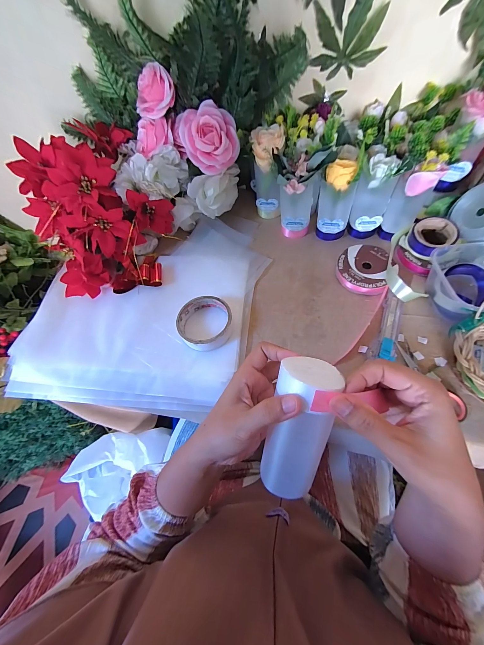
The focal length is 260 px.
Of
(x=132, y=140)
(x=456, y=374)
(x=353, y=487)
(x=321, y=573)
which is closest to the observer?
(x=321, y=573)

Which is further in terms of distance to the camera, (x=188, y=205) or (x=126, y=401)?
(x=188, y=205)

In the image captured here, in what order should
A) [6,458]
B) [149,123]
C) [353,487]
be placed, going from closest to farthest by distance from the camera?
[353,487] < [149,123] < [6,458]

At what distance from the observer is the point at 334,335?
0.393 m

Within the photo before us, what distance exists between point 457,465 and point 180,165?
56.7cm

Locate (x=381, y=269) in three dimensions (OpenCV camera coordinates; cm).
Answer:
(23.3, -8.9, 42.3)

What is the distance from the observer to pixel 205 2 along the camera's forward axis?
334mm

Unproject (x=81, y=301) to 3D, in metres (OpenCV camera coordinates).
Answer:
(-0.284, -0.038, 0.457)

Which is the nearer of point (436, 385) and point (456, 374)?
point (436, 385)

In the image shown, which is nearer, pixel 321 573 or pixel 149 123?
pixel 321 573

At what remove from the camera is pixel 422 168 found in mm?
368

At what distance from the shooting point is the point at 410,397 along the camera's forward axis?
18.7cm

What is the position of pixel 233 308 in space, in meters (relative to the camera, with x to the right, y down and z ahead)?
(-0.014, -0.022, 0.424)

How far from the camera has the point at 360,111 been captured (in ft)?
1.469

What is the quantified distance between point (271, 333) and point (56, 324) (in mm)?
362

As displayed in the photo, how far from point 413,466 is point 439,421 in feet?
0.120

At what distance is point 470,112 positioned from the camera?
35.7 cm

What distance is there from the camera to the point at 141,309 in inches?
17.28

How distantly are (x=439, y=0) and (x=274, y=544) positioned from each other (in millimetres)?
713

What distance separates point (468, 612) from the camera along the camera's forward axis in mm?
212

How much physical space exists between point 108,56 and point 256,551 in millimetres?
751

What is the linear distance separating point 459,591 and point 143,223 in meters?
0.597

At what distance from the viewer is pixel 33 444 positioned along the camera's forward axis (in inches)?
28.65
